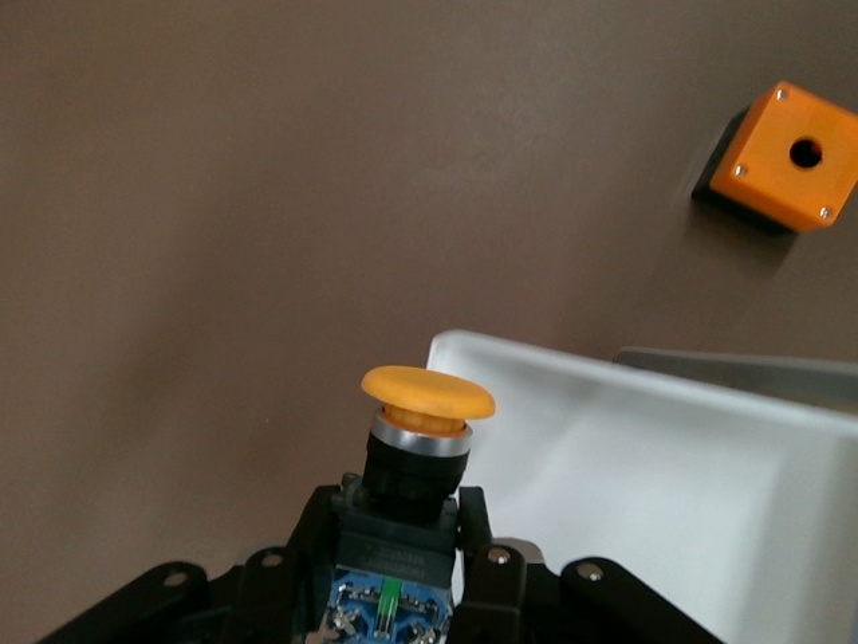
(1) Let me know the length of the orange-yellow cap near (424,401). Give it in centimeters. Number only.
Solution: 3.7
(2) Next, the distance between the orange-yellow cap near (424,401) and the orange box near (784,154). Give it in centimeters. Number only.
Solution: 34.7
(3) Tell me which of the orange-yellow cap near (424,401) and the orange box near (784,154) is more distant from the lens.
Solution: orange box
